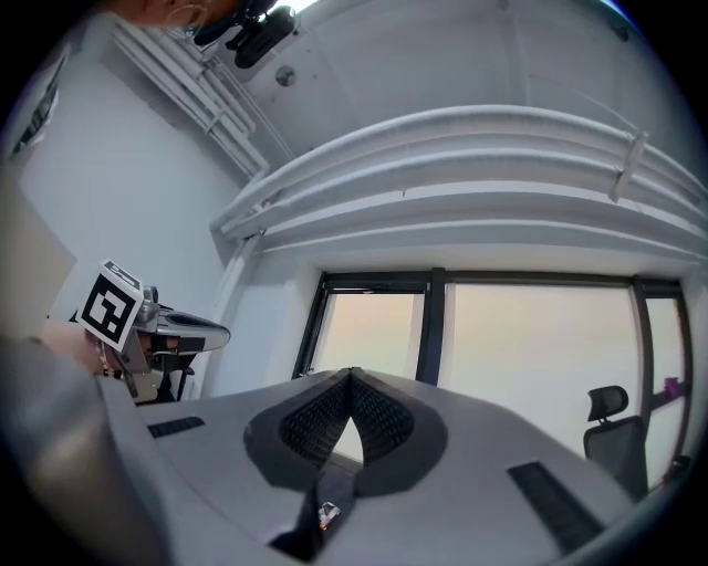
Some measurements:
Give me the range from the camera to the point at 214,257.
146 cm
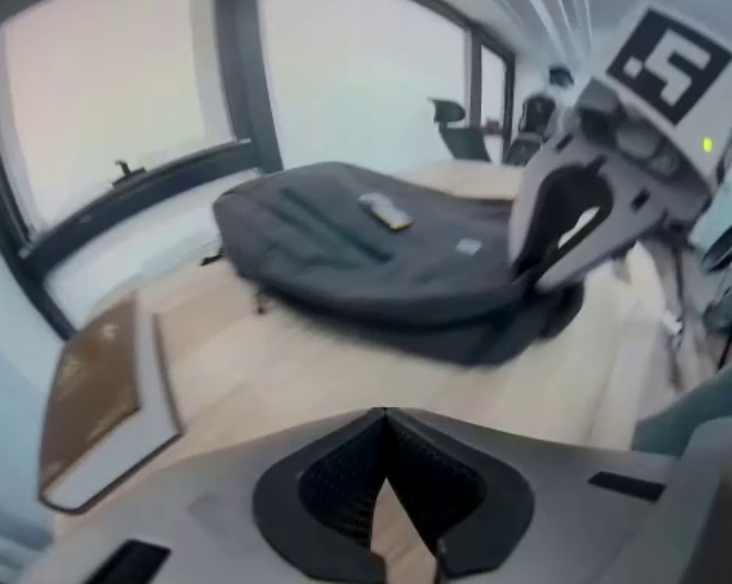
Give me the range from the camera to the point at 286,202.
25 cm
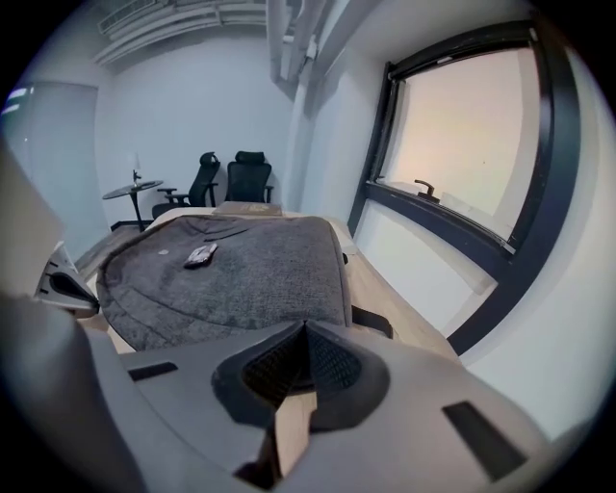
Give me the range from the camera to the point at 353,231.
106 cm
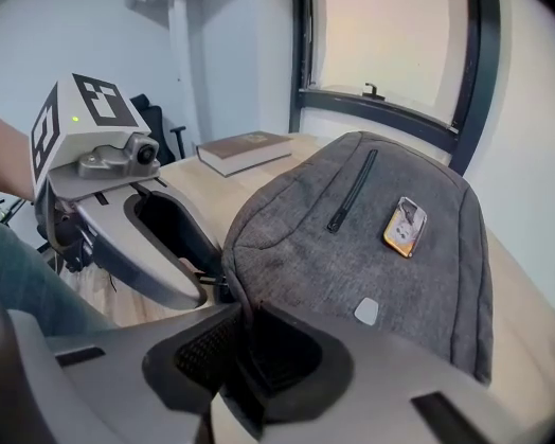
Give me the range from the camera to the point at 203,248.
11 cm
